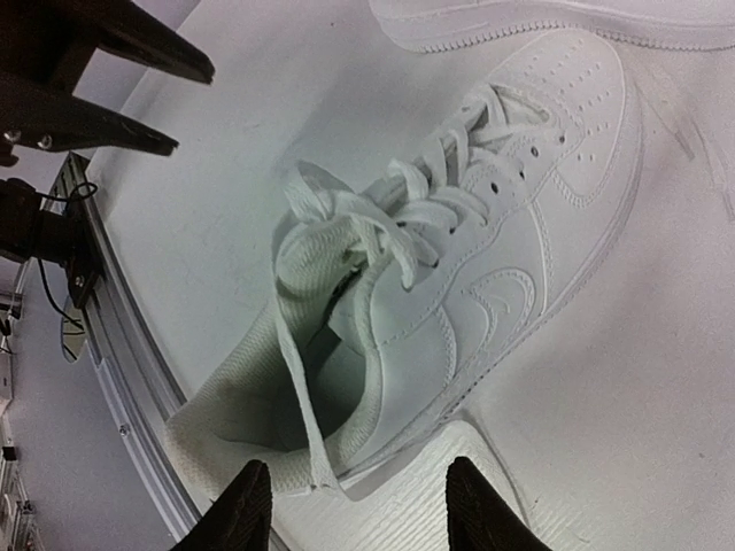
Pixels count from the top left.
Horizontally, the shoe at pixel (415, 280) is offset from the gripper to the right.
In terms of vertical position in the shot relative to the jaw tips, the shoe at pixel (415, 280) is further up.
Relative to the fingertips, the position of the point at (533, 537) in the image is lower.
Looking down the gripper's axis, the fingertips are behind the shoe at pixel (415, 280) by 1.6 inches.
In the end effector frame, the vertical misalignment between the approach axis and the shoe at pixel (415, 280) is 1.4 inches up.
